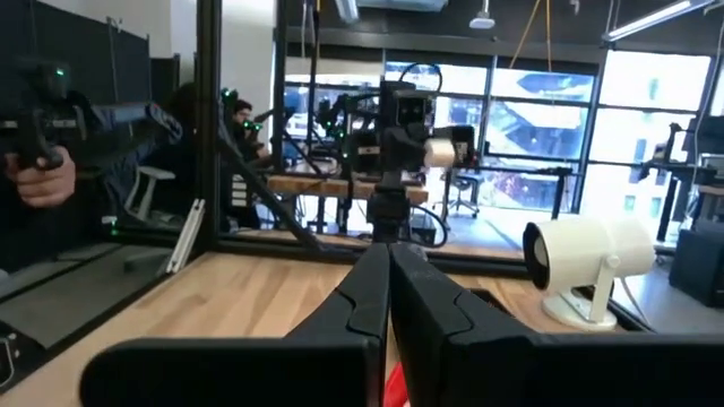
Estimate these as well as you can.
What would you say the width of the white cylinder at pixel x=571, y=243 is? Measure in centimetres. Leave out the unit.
9.8

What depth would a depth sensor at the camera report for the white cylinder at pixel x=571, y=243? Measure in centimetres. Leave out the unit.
52.8

